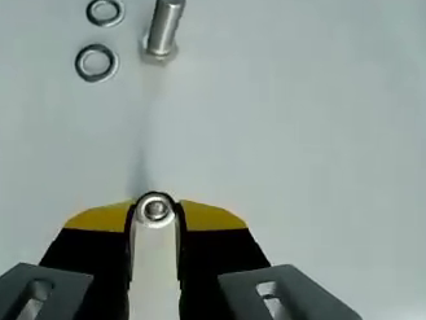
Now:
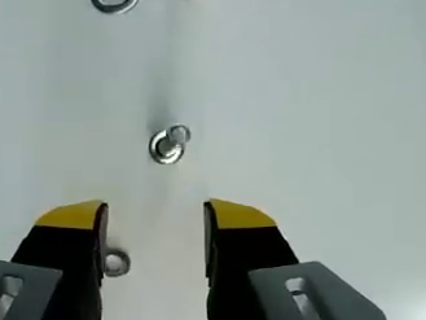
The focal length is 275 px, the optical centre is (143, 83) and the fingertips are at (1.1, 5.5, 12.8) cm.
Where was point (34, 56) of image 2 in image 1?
[23, 116]
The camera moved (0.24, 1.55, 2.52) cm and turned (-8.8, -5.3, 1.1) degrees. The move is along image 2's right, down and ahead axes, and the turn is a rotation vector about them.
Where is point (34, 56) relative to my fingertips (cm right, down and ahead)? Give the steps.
In image 1: (23, 116)
Lens distortion: too large to triangulate
Depth by eye ≈ 17.8 cm
Right of the camera ≈ -7.5 cm
Down from the camera ≈ -1.8 cm
Offset = (right, down, depth) - fingertips = (-7.5, -1.8, 17.8) - (1.1, 5.5, 12.8) = (-8.6, -7.3, 5.0) cm
Would closing now pinch that exact spot? no
